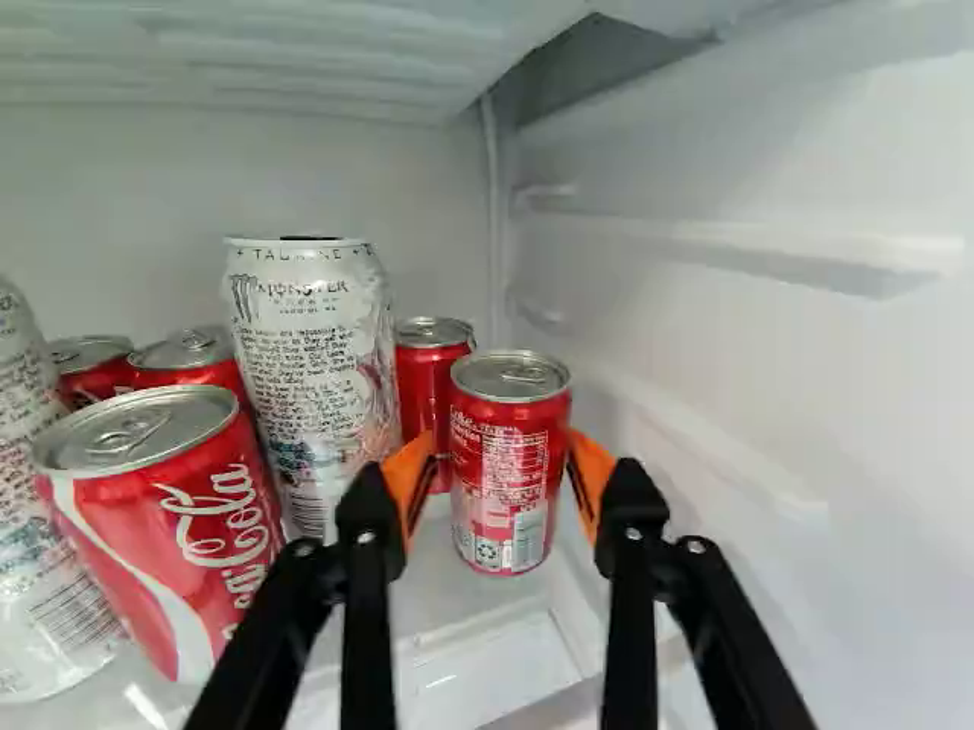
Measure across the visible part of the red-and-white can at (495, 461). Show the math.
Actual size ~ 5.2 cm
Endpoints: (452, 461), (564, 463)
Size in the image = sqrt((564 - 452)**2 + (463 - 461)**2) = 112 px
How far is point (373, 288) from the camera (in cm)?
13.4
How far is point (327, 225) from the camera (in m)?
0.290
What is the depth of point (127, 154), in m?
0.228
